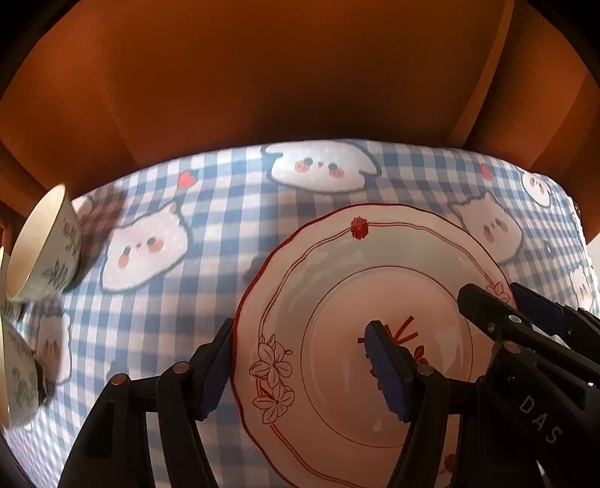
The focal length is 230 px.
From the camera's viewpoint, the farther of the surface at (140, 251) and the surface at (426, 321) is the surface at (140, 251).
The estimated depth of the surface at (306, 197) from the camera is 7 inches.
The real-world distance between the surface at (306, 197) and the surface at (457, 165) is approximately 7 inches.
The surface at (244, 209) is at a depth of 7 inches.
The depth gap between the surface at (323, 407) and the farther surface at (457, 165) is 4 inches.
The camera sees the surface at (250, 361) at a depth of 4 inches.
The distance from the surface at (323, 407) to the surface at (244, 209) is 6 inches.
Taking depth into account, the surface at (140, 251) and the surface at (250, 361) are 6 inches apart.
